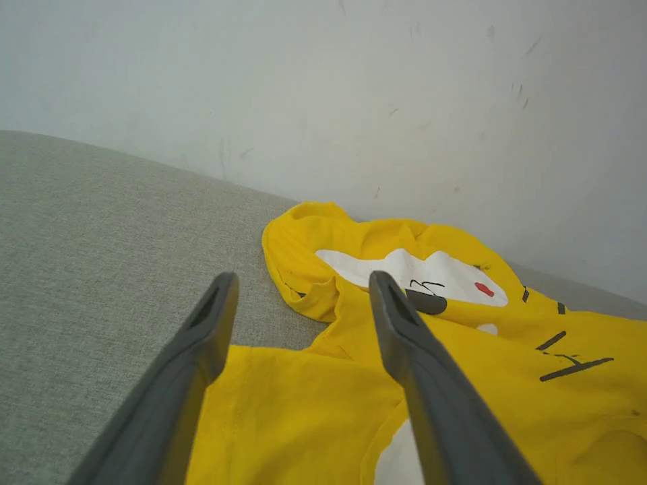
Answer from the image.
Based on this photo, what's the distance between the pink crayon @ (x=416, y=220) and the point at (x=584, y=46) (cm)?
Not found.
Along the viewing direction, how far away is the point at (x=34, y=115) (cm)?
50.6 cm.
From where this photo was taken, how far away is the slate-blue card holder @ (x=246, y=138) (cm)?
Not in frame.
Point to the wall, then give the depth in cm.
(x=358, y=81), 46.9 cm
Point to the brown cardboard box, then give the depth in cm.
Not in this picture.
